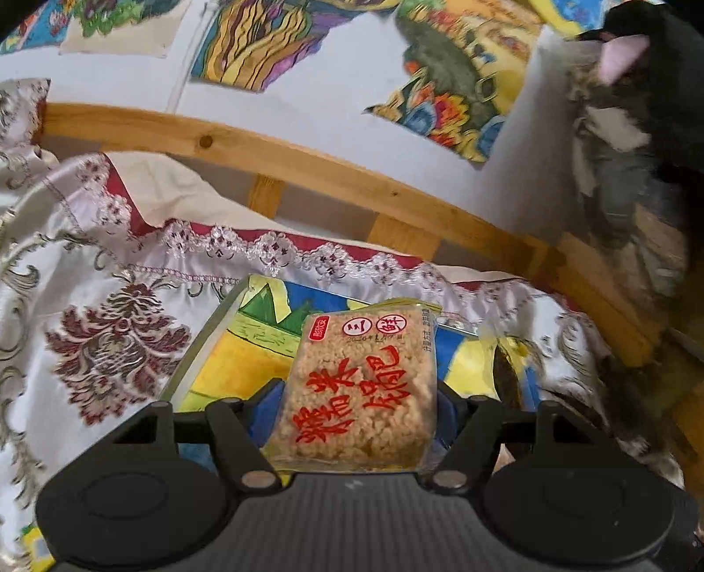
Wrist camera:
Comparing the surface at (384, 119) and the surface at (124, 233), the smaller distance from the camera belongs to the surface at (124, 233).
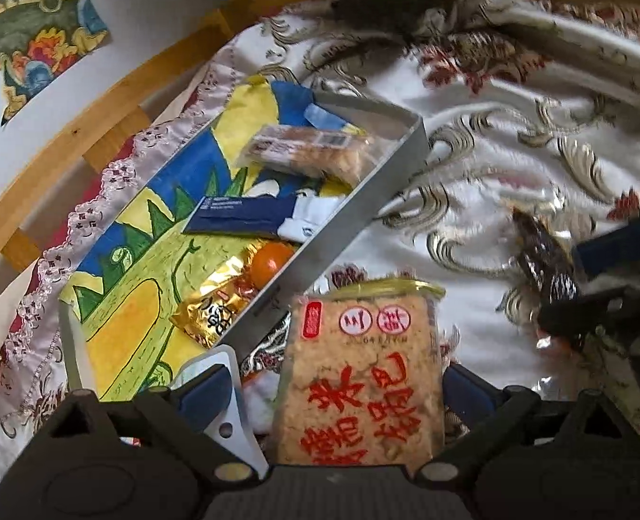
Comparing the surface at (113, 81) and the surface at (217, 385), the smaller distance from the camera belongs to the surface at (217, 385).
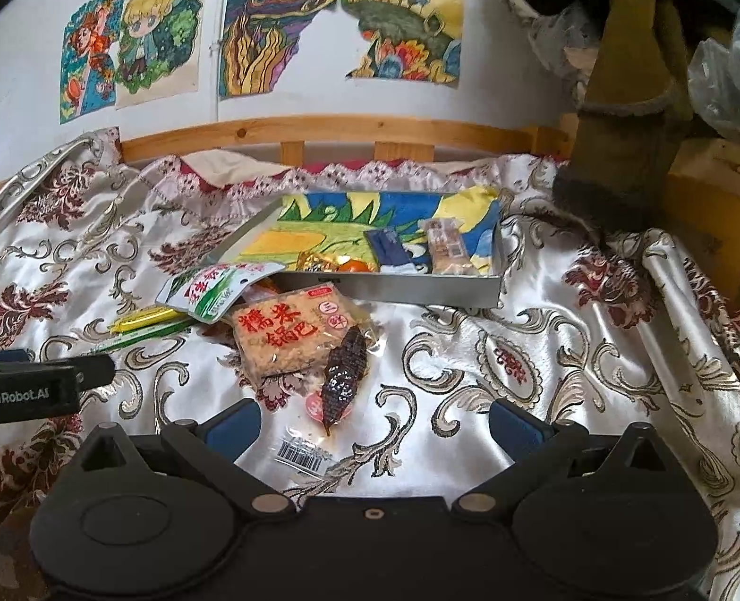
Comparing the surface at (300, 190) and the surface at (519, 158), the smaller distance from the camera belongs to the surface at (519, 158).
